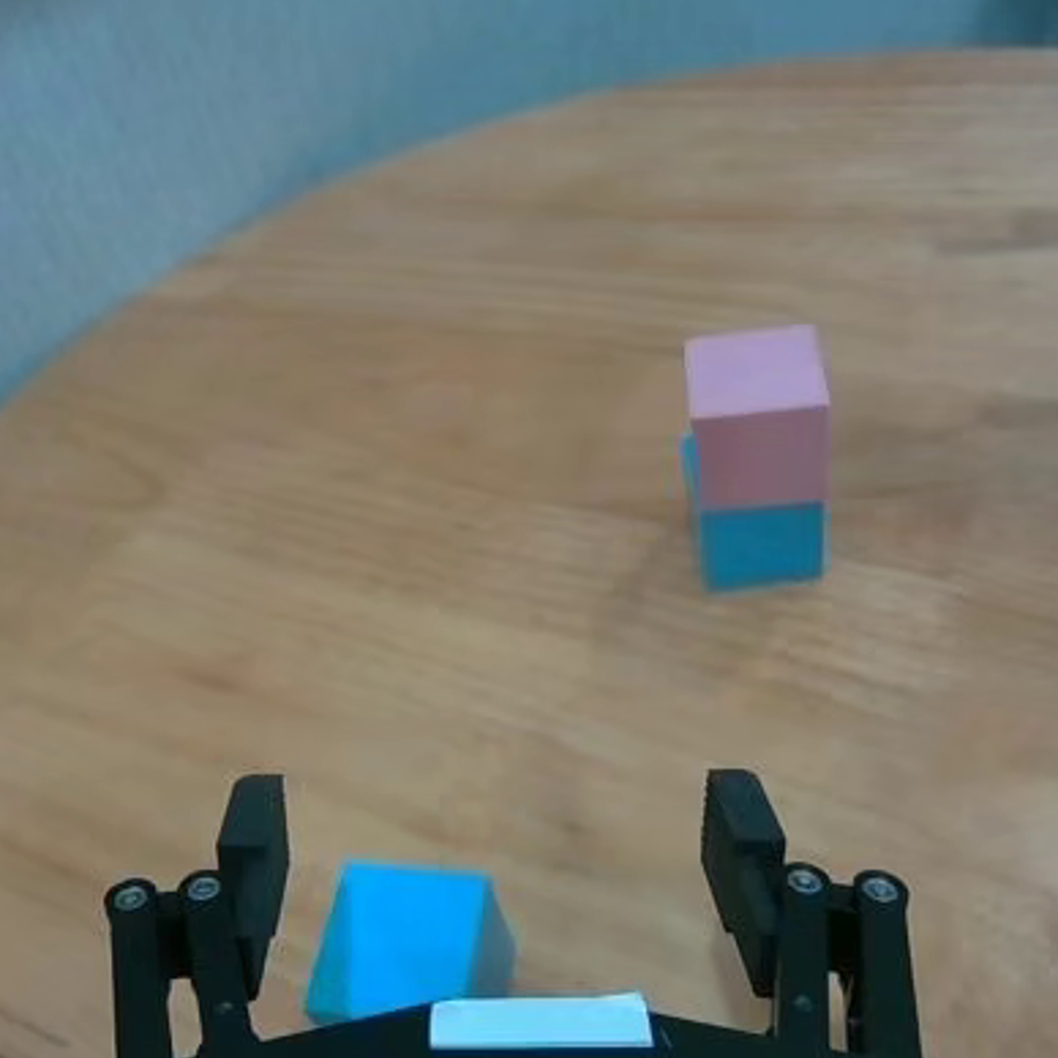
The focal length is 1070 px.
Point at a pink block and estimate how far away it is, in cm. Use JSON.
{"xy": [756, 383], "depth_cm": 24.1}
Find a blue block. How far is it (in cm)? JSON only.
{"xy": [413, 933], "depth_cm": 19.8}
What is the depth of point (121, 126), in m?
0.444
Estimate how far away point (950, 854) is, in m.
0.216
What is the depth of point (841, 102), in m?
0.451
